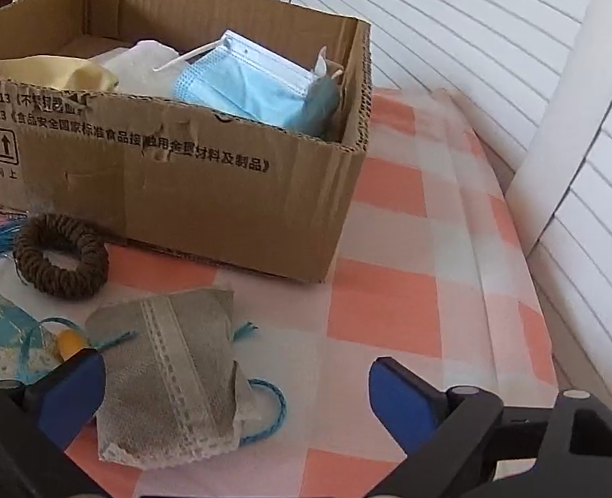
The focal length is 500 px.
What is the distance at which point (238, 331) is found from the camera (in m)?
0.217

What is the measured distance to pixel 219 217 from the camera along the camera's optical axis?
8.69 inches

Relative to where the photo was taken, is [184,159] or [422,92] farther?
[422,92]

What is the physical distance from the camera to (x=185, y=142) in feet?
0.650

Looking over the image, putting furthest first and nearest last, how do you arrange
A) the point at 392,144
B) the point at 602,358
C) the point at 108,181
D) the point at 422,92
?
the point at 422,92
the point at 392,144
the point at 602,358
the point at 108,181

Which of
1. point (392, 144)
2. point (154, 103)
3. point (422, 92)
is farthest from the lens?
point (422, 92)

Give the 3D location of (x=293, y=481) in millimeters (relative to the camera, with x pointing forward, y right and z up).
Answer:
(170, -3, -83)

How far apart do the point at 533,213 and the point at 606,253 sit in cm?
7.3

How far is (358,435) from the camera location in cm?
19.0

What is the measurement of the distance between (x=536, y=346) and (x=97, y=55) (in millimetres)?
385

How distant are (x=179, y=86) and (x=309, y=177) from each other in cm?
14.3

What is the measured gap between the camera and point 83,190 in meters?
0.218

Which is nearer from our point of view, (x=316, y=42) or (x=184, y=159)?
(x=184, y=159)

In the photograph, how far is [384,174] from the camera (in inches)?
13.45

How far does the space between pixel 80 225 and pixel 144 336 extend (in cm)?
7.4

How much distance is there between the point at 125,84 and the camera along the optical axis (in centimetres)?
29.9

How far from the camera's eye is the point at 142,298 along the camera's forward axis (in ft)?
0.655

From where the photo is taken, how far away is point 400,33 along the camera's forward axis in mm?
590

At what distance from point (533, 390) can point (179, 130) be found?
7.97 inches

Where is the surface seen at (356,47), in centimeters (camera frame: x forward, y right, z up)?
(37.9, 4.3, 15.7)

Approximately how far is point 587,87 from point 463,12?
218mm

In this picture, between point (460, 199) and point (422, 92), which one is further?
point (422, 92)

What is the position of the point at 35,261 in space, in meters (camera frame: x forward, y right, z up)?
(0.198, -0.116, -0.006)
